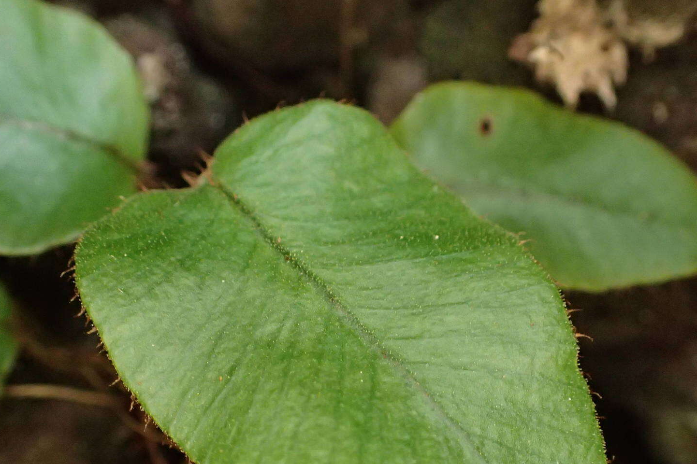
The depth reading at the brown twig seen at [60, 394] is 9.9 cm.
